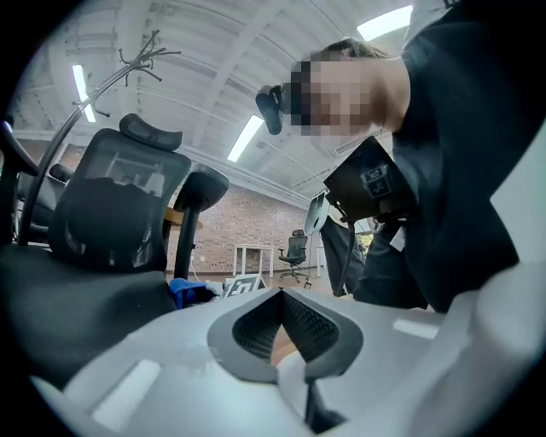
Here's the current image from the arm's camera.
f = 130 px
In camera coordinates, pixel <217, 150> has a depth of 2.62 m.
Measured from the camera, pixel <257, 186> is 3.46 m away.
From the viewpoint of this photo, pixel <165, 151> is 0.40 m away.
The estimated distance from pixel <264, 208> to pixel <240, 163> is 1.36 m.
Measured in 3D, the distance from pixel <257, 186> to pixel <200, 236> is 1.93 m.
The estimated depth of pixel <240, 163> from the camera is 3.00 m.
